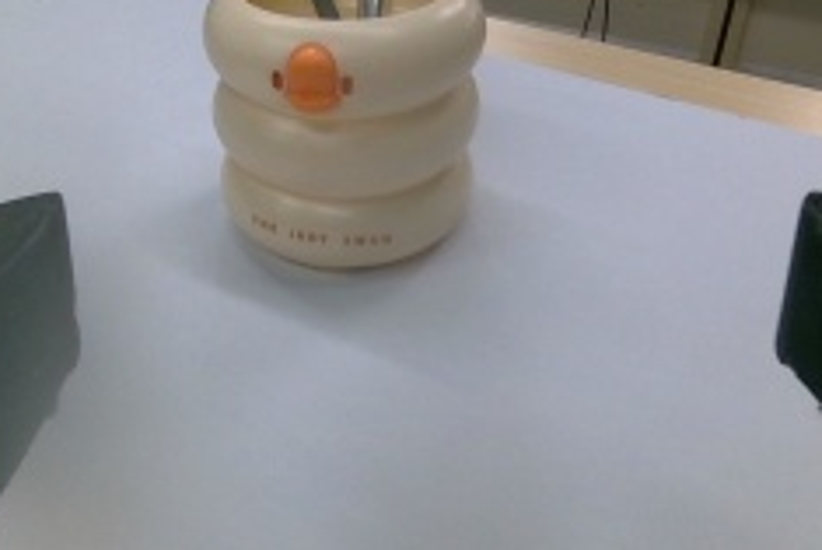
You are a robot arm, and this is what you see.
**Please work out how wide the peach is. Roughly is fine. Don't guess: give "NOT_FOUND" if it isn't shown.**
NOT_FOUND

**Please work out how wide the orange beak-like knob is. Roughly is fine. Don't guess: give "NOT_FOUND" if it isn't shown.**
20 mm

